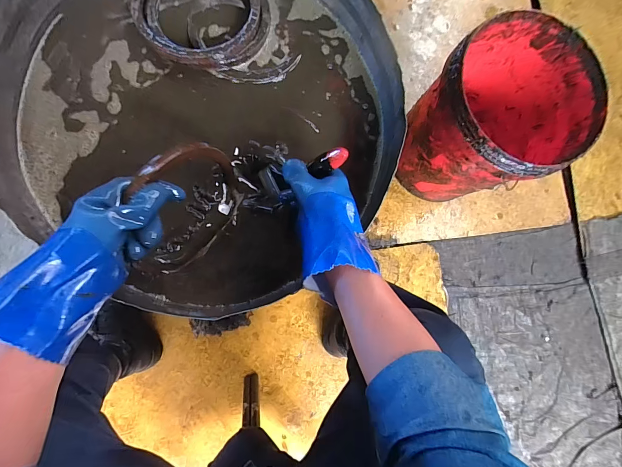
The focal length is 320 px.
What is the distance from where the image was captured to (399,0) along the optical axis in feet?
3.206

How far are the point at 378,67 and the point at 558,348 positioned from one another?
83.2 centimetres

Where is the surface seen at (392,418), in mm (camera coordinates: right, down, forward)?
(73, 167, 282)

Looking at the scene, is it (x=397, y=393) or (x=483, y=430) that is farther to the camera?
(x=397, y=393)

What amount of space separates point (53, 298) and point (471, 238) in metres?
0.890

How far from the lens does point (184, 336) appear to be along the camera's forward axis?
28.87 inches

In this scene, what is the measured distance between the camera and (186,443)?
2.338ft

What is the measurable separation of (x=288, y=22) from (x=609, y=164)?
0.982 m

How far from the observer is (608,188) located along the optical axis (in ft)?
2.992

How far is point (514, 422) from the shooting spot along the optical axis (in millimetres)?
816

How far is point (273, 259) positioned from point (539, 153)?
640mm

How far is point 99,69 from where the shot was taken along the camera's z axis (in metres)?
0.483

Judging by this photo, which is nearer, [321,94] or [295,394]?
[321,94]

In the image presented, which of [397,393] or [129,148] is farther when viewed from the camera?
[129,148]

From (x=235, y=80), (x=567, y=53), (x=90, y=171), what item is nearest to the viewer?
(x=90, y=171)

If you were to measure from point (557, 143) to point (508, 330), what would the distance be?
18.12 inches

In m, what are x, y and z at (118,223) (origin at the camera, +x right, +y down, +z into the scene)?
(-0.199, -0.010, 0.319)

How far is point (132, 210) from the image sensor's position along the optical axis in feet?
1.073

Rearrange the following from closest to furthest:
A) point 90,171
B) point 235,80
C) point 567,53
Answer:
1. point 90,171
2. point 235,80
3. point 567,53

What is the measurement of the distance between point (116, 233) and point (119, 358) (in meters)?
0.392

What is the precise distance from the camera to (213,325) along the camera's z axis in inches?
27.63

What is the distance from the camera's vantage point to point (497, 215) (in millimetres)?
884

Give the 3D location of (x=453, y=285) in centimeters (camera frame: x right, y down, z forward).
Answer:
(37.2, 13.8, 84.0)
